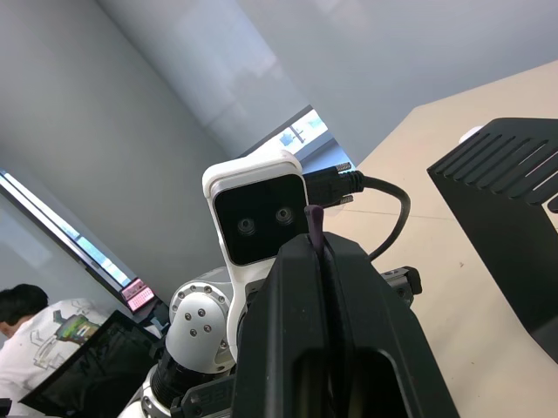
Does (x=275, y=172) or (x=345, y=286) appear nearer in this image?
(x=345, y=286)

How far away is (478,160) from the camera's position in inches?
6.87

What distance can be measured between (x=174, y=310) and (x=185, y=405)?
81mm

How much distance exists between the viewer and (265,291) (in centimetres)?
7.4

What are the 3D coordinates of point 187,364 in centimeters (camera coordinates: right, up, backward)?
(-6.5, -11.0, -24.3)

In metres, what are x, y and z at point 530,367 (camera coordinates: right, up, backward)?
(0.179, -0.113, -0.244)

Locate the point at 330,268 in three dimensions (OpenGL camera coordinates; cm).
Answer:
(1.1, -1.3, -7.6)

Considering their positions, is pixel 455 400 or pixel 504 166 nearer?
pixel 504 166

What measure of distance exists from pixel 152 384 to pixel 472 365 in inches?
10.09

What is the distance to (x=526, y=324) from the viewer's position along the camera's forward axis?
239 millimetres

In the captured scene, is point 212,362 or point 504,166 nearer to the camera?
point 504,166

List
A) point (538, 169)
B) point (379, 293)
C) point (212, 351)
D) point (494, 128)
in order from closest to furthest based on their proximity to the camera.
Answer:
point (379, 293) < point (538, 169) < point (494, 128) < point (212, 351)

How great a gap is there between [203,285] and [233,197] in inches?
4.47

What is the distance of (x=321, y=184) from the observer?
0.568 ft

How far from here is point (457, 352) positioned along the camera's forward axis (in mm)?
292

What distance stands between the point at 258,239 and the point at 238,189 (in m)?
0.03

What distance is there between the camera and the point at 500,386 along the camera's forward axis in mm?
248

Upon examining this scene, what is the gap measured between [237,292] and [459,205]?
137mm

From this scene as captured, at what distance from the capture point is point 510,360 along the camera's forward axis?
0.26m

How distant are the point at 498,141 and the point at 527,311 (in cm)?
13.4

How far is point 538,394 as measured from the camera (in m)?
0.23

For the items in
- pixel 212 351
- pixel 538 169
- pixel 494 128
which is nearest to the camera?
pixel 538 169

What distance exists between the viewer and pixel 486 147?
0.18 m
